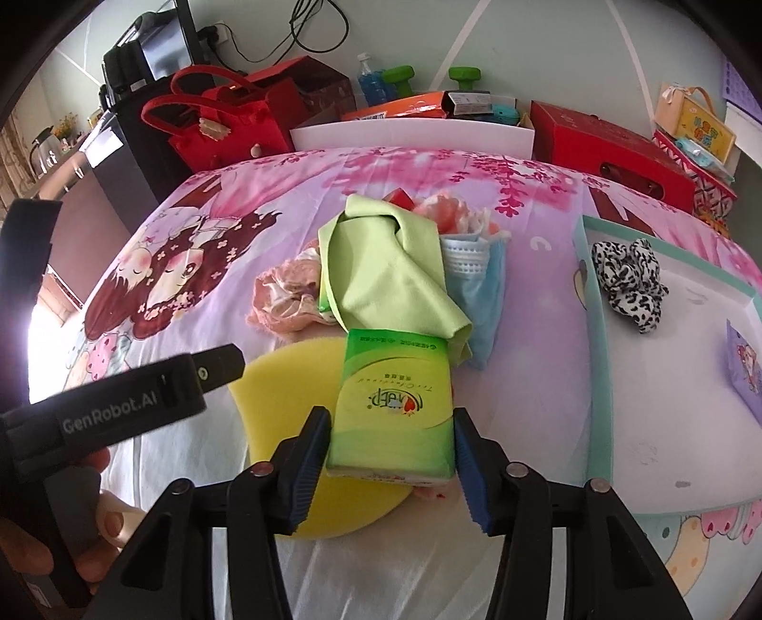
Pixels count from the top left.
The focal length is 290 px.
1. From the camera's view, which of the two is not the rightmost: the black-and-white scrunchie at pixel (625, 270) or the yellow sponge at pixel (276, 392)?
The yellow sponge.
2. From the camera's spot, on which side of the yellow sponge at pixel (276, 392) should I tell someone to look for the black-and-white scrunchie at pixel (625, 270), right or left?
Right.
